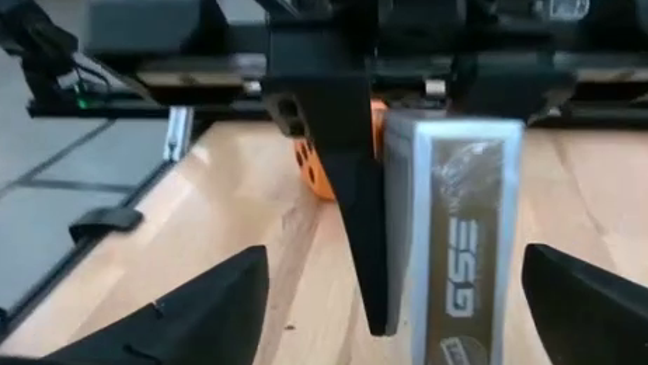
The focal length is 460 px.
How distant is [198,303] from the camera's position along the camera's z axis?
0.074 m

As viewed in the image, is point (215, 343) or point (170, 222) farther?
point (170, 222)

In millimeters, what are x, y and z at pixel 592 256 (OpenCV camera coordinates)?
(202, 56, 328)

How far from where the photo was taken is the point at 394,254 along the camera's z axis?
0.395ft

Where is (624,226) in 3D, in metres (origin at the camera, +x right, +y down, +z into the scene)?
(0.246, 0.036, 0.354)

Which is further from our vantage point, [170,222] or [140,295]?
[170,222]

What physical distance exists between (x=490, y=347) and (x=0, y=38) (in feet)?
2.220

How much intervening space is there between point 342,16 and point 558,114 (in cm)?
46.6

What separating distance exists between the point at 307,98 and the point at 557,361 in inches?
3.45

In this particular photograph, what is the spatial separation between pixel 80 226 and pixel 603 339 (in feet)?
1.372

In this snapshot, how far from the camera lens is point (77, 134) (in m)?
2.717

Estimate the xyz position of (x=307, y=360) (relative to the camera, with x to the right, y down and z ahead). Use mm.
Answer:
(-9, 106, 271)

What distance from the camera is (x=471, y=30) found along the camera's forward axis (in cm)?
12.9

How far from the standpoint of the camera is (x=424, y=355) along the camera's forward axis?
0.296 feet

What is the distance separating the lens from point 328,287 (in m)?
0.323

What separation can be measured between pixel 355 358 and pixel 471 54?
201mm

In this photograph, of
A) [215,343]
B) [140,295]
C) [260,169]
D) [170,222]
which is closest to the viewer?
[215,343]

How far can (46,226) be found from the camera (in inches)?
75.15

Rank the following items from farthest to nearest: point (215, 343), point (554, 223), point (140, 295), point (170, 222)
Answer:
point (170, 222)
point (554, 223)
point (140, 295)
point (215, 343)

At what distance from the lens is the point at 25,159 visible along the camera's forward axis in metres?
2.463

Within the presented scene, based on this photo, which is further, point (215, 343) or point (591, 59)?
point (591, 59)

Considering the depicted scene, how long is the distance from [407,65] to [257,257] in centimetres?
8.0

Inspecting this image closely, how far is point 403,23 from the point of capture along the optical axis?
124mm
